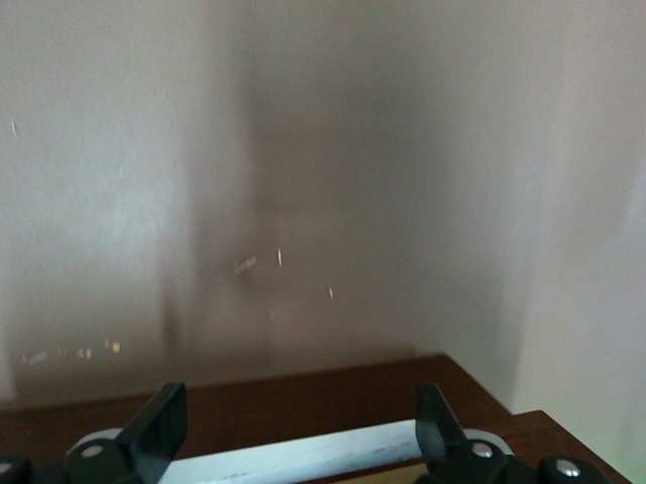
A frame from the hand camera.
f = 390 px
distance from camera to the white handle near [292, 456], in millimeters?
205 mm.
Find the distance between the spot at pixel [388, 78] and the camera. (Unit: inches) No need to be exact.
10 in.
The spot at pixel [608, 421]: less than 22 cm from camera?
No.
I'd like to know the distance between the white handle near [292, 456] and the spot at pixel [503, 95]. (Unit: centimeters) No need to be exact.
28 cm.
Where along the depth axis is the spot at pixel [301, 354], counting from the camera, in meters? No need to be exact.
0.30 m.
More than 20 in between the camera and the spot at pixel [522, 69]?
No.
